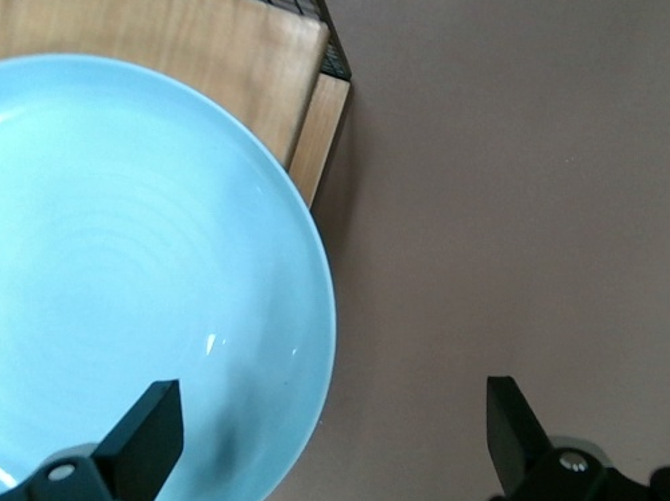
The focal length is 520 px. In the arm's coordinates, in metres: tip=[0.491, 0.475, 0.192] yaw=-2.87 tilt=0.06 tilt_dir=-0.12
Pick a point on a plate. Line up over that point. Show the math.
Plate: at (129, 243)
Going straight down, the gripper lands at: (338, 370)
Offset right in the image: about -0.077 m
Offset up in the image: about 0.041 m
Image right, in the arm's axes = (cos(yaw), sin(yaw)) = (cos(-2.87), sin(-2.87)) = (-0.963, -0.268)
Image up, in the arm's axes = (-sin(yaw), cos(yaw)) = (0.268, -0.963)
Move = offset right * image right + offset up * image up = -0.077 * (-0.963, -0.268) + 0.041 * (0.268, -0.963) = (0.085, -0.019) m
Goal = tip + move = (0.491, 0.475) + (0.085, -0.019) = (0.576, 0.456) m
Distance to move = sqrt(0.085^2 + (-0.019)^2) = 0.087 m
Lined up already (within 0.02 m)? 0.087 >= 0.02, so no
